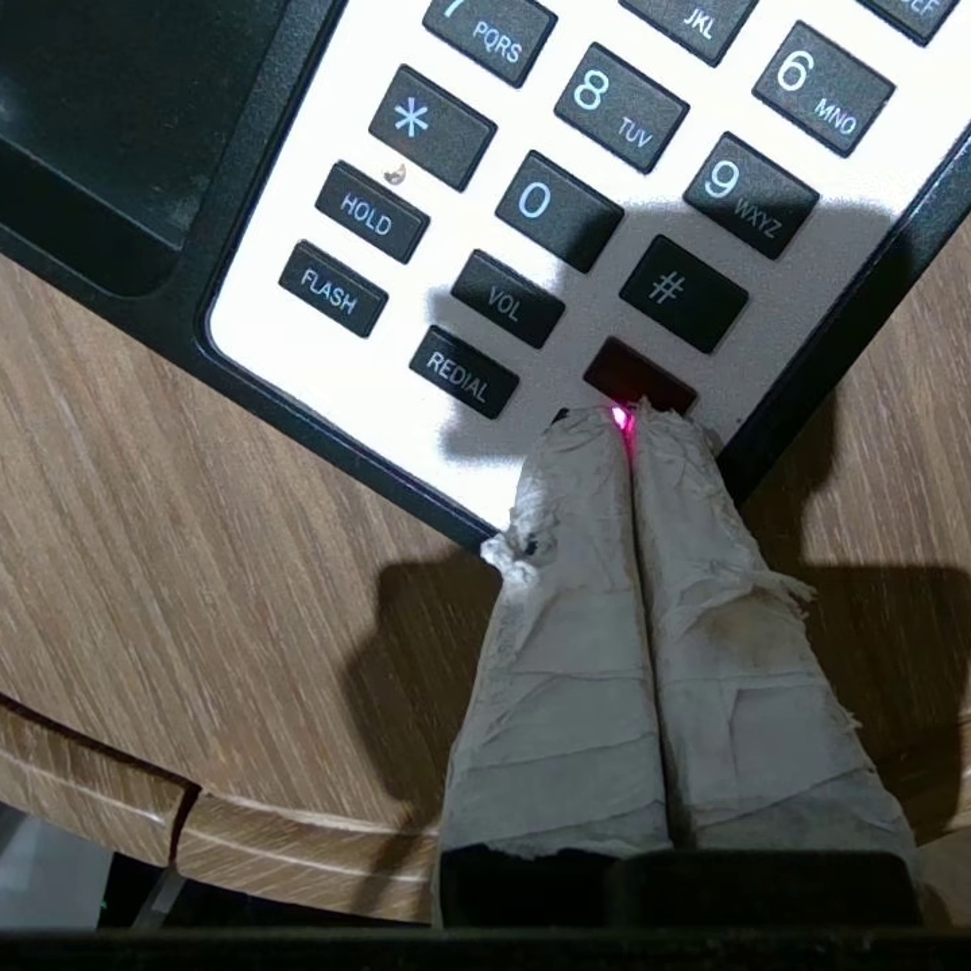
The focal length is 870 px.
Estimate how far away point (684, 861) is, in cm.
6.5
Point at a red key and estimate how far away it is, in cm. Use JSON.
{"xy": [643, 375], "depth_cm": 12.2}
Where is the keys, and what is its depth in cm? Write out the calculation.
Pixel: (558, 202)
Opposite edges: (512, 183), (606, 244)
Apparent size = sqrt((606 - 512)**2 + (244 - 183)**2) = 112 px
True size ~ 1.5 cm
Distance from the camera = focal length * true size / apparent size = 870 * 1.5 / 112 = 11.7 cm
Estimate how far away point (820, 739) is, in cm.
7.8
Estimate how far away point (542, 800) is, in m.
0.072
